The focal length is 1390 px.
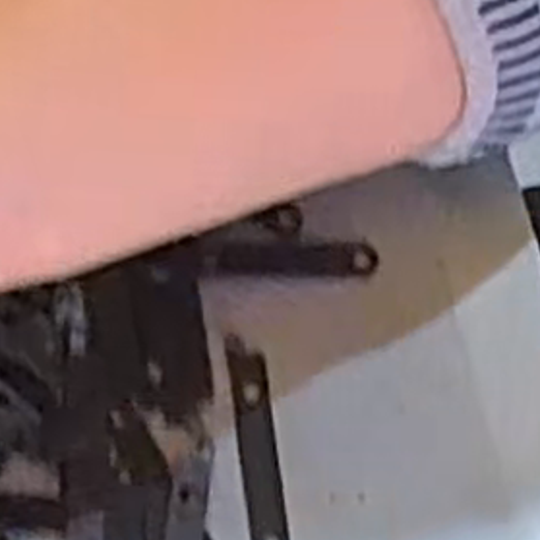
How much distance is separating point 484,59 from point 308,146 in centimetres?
4.2

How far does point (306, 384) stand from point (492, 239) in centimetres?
5.7

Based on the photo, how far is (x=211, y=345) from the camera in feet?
1.093

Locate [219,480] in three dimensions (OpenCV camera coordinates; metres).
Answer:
(-0.012, 0.049, 0.323)

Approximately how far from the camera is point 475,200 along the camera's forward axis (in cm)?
33.8

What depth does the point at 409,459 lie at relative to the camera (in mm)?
319

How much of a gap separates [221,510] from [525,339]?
81 millimetres

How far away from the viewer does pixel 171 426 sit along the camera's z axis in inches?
12.95

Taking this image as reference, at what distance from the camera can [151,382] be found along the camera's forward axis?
1.090ft

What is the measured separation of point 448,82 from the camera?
299 millimetres

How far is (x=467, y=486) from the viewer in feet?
1.039

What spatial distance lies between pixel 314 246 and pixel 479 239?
4.0 centimetres

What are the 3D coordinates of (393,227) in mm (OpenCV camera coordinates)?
(30, -10, 338)

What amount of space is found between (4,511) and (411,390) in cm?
9.8

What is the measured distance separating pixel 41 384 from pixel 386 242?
89mm

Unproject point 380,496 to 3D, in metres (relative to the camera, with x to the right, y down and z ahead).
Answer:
(0.025, 0.052, 0.318)

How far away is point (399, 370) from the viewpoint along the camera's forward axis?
32.6 centimetres

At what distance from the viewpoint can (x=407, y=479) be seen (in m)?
0.318
